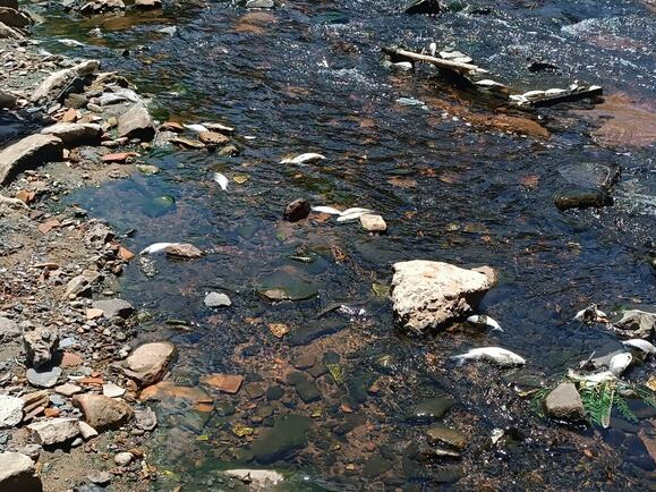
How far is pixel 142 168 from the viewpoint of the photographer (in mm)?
6150

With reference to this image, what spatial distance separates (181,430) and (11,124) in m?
3.76

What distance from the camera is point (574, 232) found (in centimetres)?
548

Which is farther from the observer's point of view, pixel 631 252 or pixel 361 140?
pixel 361 140

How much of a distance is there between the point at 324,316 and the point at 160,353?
0.97m

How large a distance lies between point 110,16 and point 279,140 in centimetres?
449

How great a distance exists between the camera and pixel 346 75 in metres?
8.20

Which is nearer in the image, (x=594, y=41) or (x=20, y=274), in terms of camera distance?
(x=20, y=274)

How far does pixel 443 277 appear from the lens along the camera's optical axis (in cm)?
463

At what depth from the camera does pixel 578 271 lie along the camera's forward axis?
5060mm

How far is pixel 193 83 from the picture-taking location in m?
7.91

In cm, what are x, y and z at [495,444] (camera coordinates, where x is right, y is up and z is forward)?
(80, -95, 370)

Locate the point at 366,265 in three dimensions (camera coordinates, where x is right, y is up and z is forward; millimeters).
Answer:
(249, -128, 5056)

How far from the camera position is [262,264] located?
5.02m

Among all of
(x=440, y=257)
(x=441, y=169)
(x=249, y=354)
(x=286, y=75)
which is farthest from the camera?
(x=286, y=75)

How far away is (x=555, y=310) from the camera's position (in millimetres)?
4673

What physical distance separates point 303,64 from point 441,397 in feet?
17.5

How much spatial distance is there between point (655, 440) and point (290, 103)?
15.7ft

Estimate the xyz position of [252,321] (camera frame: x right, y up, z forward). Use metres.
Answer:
(-0.43, -0.43, 4.52)

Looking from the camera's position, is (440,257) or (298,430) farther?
(440,257)

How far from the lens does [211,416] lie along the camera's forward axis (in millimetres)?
3836

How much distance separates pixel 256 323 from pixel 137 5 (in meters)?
7.16

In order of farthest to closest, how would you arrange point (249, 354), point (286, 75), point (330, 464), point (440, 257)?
1. point (286, 75)
2. point (440, 257)
3. point (249, 354)
4. point (330, 464)
